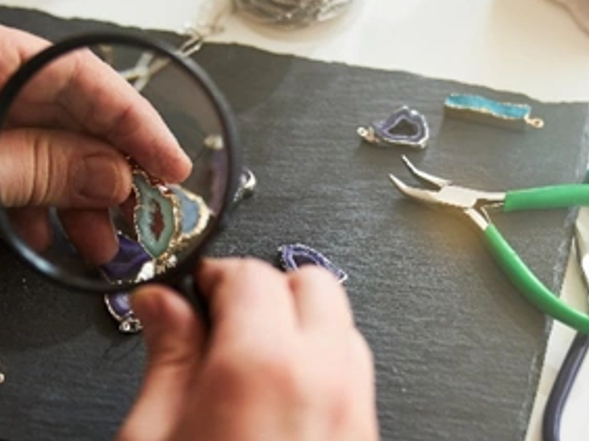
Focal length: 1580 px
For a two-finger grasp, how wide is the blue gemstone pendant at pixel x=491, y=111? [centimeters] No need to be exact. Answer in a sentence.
To grasp the blue gemstone pendant at pixel x=491, y=111, the gripper must open about 1 centimeter.

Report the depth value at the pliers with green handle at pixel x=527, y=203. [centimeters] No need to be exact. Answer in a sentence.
Looking through the camera, the pliers with green handle at pixel x=527, y=203 is about 60 centimeters away.

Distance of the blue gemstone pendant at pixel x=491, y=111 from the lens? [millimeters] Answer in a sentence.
The distance between the lens and the blue gemstone pendant at pixel x=491, y=111 is 634 millimeters.

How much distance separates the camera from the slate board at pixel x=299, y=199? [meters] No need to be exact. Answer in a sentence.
Looking through the camera, the slate board at pixel x=299, y=199 is about 0.61 meters away.

